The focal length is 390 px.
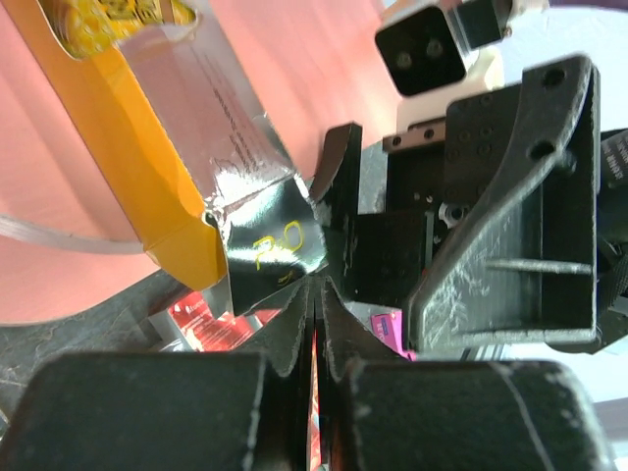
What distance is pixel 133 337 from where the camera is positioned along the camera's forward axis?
306 mm

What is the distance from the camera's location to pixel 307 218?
149 mm

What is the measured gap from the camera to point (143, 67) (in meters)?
0.113

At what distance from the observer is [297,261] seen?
14.6cm

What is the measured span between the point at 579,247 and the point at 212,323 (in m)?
0.263

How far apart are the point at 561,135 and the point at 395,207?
9.8cm

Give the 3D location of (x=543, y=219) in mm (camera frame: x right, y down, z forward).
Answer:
(84, -7, 143)

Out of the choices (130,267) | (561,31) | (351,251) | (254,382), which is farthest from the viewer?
(561,31)

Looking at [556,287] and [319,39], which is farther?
[319,39]

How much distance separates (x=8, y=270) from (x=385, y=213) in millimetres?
235

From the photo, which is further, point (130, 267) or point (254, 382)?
point (130, 267)

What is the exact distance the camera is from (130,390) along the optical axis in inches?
1.26

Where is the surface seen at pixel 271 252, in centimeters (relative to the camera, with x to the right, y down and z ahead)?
(-1.7, 0.5, 13.4)

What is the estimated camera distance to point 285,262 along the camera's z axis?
14.0cm

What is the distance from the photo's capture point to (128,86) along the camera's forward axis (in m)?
0.111

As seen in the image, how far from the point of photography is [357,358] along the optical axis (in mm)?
74

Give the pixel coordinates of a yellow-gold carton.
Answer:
(127, 148)

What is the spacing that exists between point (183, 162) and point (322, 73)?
18.2cm
